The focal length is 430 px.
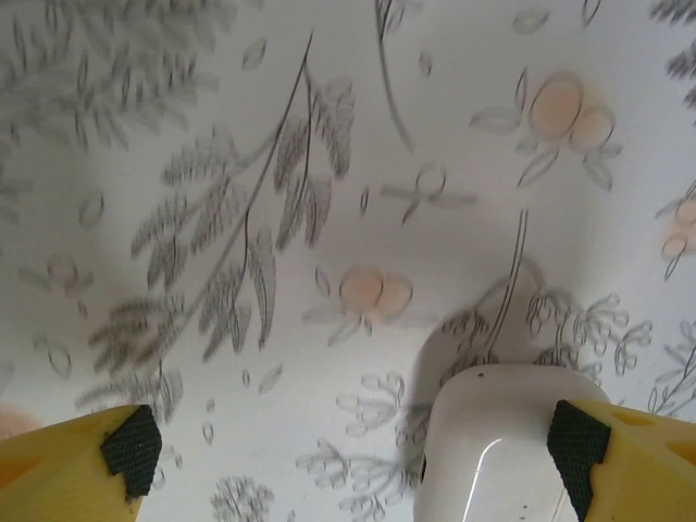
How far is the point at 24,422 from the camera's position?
10.7 centimetres

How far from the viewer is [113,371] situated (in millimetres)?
104

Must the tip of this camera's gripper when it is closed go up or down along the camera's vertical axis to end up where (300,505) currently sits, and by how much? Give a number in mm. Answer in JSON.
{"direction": "down", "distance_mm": 36}

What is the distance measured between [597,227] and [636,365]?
0.142ft

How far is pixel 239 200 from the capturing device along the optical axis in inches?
3.60

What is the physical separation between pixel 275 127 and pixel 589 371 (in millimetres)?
101

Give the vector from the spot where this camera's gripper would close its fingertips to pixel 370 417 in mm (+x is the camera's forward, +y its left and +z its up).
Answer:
(20, -4, -6)

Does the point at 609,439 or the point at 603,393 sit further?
the point at 603,393

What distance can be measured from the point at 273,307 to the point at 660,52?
3.90 inches

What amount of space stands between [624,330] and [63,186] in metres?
0.137

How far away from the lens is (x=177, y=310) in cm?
9.9

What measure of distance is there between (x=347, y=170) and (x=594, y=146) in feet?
0.179

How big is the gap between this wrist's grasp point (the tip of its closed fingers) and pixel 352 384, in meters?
0.017

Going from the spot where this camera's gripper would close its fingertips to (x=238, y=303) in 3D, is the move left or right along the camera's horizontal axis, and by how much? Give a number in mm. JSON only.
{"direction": "left", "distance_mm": 28}

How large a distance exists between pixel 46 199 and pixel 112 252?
0.055 ft

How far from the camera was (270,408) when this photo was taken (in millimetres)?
110

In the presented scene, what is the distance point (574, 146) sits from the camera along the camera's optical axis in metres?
0.092

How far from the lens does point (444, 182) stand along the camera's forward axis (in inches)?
3.66

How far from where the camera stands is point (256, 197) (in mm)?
91

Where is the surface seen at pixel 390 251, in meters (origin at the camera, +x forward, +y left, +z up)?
(0.098, -0.009, 0.002)

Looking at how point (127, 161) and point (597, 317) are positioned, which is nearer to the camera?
point (127, 161)

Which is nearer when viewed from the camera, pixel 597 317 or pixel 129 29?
pixel 129 29

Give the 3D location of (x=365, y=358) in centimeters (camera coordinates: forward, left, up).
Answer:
(10.7, -0.4, -2.5)

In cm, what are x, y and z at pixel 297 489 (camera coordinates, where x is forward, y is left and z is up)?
(12.1, 1.5, -6.6)

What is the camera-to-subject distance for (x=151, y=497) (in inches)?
4.66
